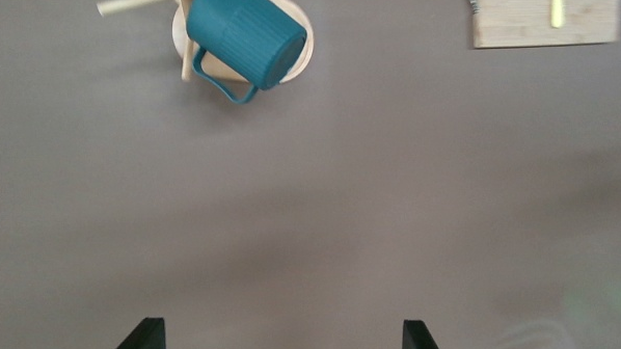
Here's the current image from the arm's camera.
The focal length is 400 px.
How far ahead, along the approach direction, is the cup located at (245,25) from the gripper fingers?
23 centimeters

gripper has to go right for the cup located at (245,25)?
no

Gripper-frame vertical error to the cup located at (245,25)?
up: 19 centimeters

